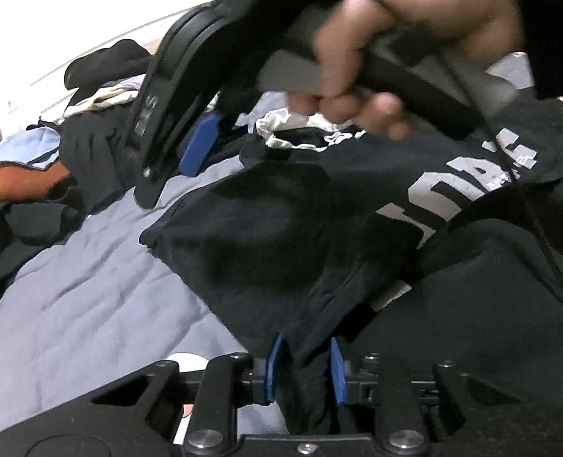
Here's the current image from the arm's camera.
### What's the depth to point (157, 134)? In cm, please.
14.9 cm.

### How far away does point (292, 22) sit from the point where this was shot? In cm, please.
14.0 cm.

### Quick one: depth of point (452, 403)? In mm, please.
64 mm.

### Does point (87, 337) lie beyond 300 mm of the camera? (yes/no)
No.

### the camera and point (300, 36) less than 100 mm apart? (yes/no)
No.

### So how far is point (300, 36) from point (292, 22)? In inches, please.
0.3 in.

